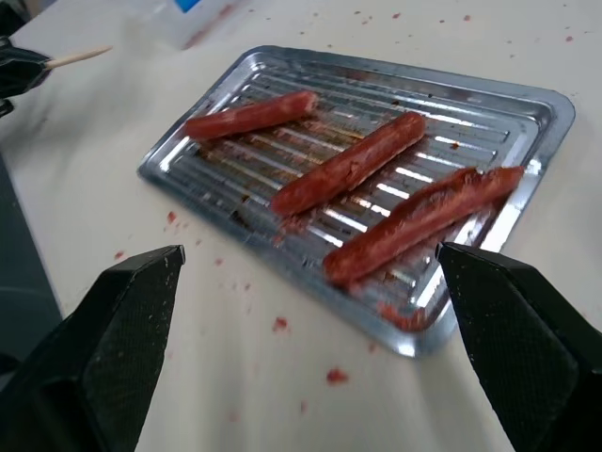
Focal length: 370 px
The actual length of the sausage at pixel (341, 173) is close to 9.4 cm.
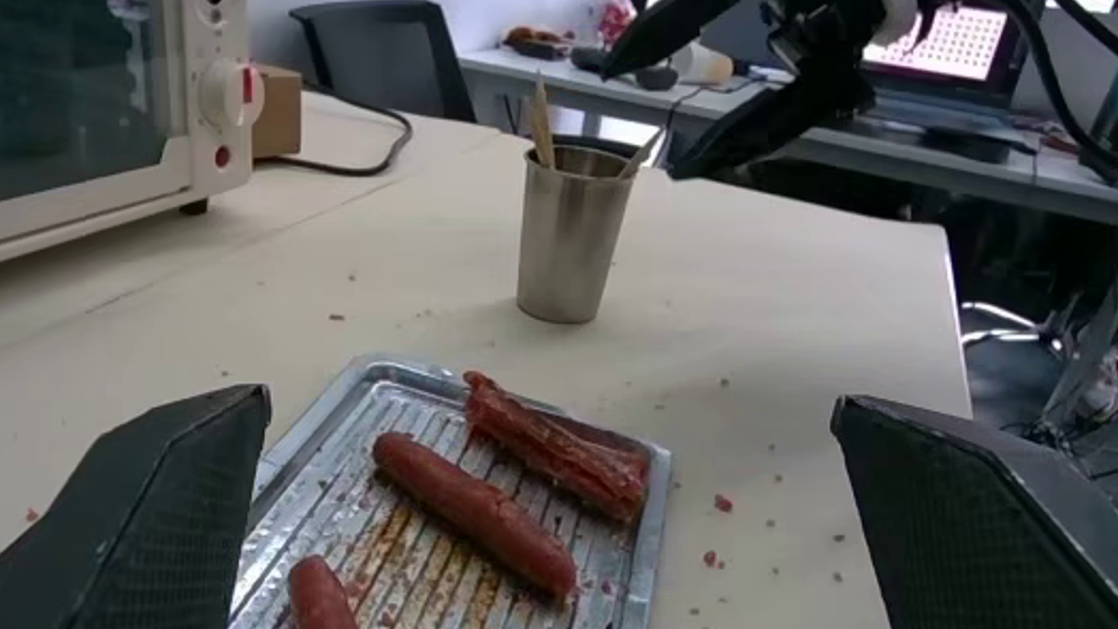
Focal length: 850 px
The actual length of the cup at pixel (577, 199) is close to 9.7 cm.
